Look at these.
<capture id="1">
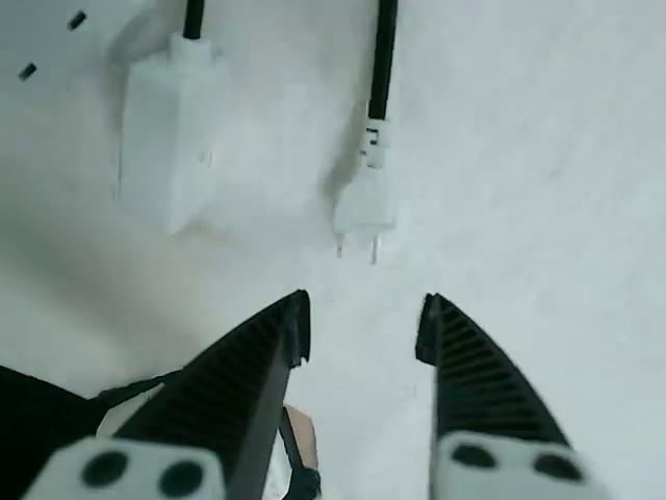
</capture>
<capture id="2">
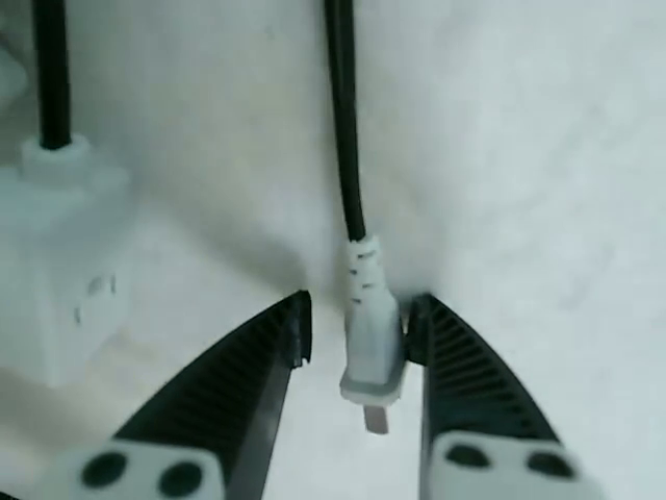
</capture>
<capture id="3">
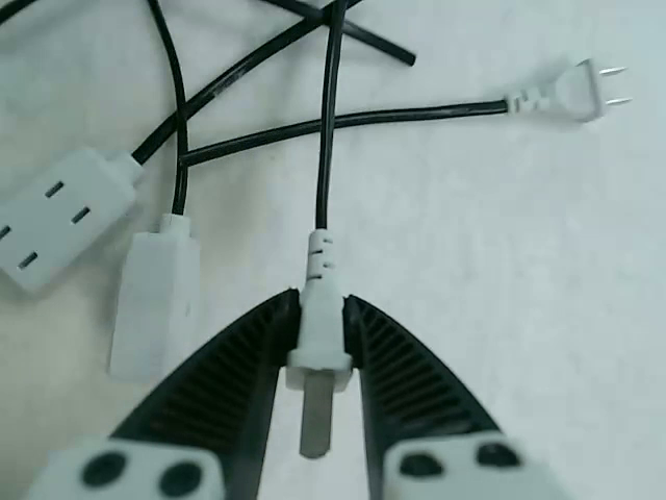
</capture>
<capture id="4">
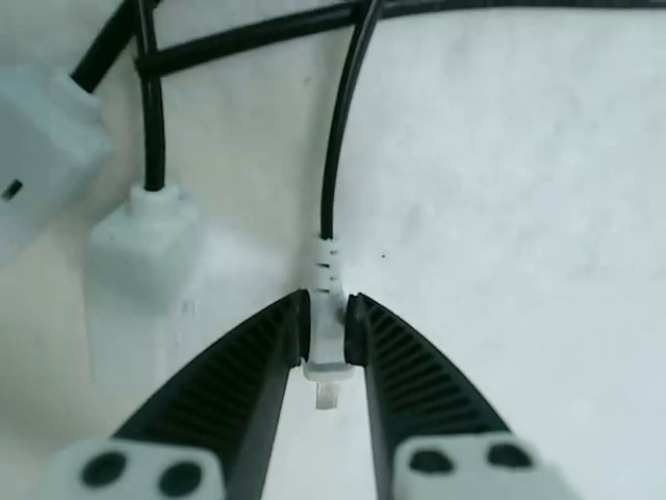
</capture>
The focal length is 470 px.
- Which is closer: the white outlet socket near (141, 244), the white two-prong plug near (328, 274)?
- the white outlet socket
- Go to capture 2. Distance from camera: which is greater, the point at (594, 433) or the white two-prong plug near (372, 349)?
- The point at (594, 433) is deeper.
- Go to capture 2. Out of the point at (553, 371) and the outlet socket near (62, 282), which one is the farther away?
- That would be the point at (553, 371).
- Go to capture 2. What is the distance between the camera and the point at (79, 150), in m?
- 0.088m, roughly.
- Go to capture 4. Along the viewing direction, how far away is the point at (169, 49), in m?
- That's 0.100m.
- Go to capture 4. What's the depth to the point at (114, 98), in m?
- About 0.109m from the camera.
